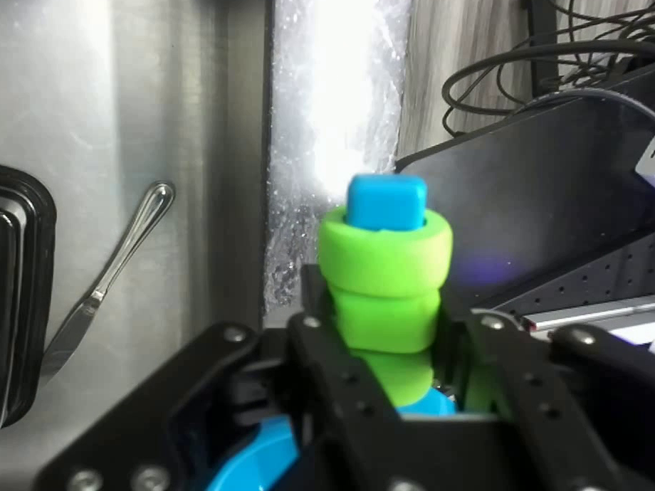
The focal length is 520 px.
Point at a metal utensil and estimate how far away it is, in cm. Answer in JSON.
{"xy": [155, 203], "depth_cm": 41.9}
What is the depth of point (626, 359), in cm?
11.1
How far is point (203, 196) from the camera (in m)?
0.43
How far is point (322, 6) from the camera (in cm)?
28.5
